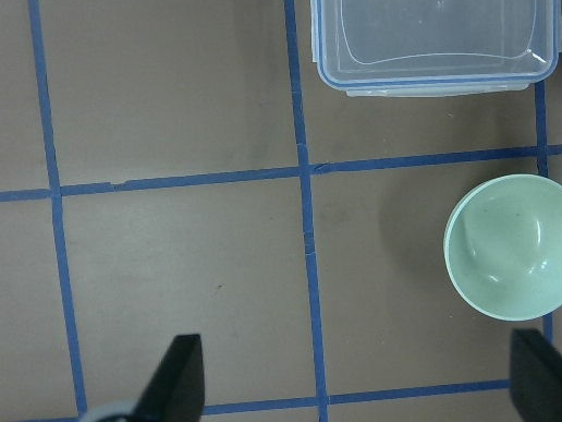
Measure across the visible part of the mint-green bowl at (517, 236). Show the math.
Physical span ≈ 13.2 cm
Edge pixels: (518, 175), (518, 320)
Apparent span = 320 - 175 = 145 px
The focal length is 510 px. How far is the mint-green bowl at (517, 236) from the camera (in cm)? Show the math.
Depth = focal length · physical span / apparent span = 510 · 13.2 / 145 = 46.4 cm
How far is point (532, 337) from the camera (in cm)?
13.6
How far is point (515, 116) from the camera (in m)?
0.499
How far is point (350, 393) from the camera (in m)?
0.518
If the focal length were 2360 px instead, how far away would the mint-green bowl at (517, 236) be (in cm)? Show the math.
Depth = focal length · physical span / apparent span = 2360 · 13.2 / 145 = 214.8 cm
